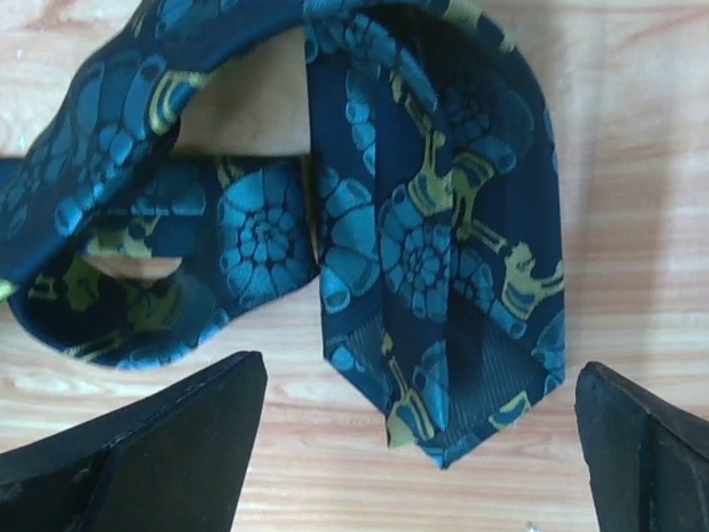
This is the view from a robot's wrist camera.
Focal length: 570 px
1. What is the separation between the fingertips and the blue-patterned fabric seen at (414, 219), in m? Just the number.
0.039
